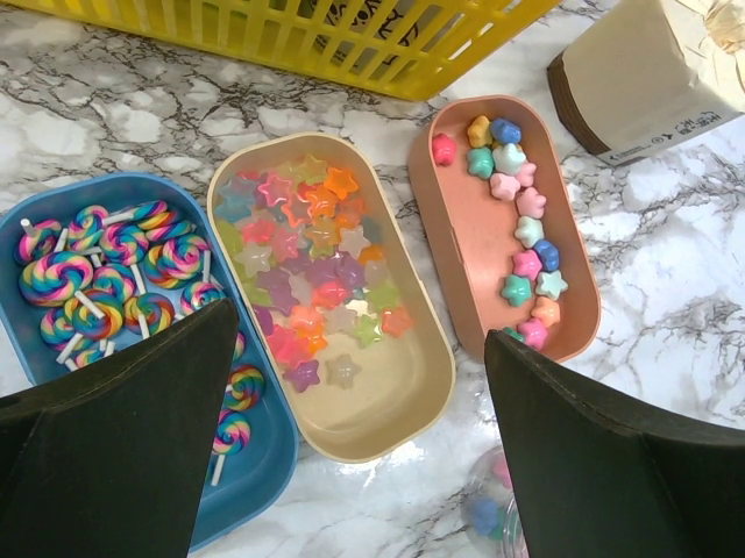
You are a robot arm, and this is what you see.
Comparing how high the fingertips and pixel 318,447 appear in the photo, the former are higher.
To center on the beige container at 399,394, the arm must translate right.
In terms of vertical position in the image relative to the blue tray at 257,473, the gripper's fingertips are further up.
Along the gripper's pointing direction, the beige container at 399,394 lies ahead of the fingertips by 0.057 m.
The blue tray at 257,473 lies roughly 0.158 m from the fingertips.
